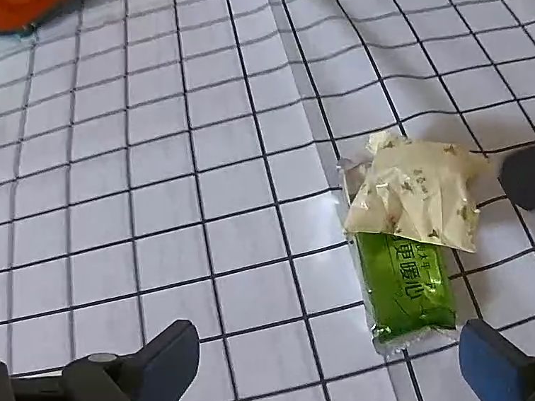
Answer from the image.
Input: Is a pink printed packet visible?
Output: No.
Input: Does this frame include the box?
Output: No.
Input: Can you tell whether the green packet is broader than 0.07 meters? Answer 'not visible' if you can't see it.
Output: No.
Input: Find a cream packet and give the pixel. Answer 'not visible' if you can't see it.
Output: 417,192
